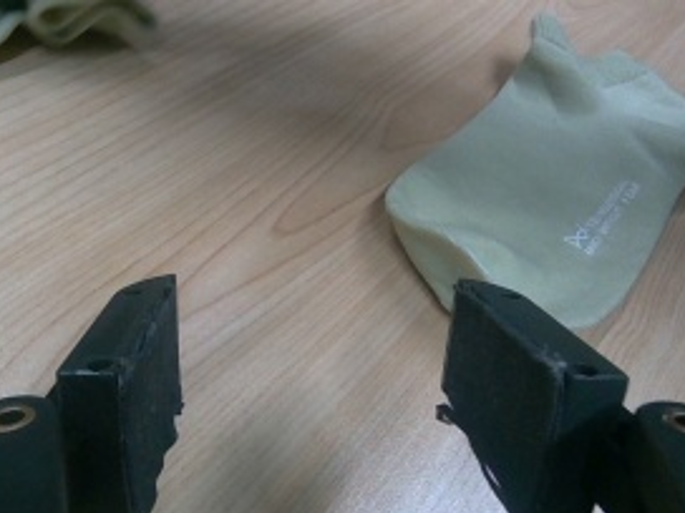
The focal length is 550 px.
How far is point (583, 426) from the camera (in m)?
0.07
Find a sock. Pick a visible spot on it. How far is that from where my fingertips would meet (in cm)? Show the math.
Where the fingertips would meet: at (311, 338), depth ≈ 11.4 cm
Sock: at (530, 209), depth ≈ 18.6 cm
Forward = object depth − fingertip depth = 18.6 − 11.4 = 7.2 cm
Right of the fingertips ≈ 8.1 cm
Down from the fingertips ≈ -3.9 cm
Distance = √(forward² + right² + down²) = √(7.2² + 8.1² + (-3.9)²) = 11.5 cm
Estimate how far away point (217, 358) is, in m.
0.14
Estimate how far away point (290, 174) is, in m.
0.18
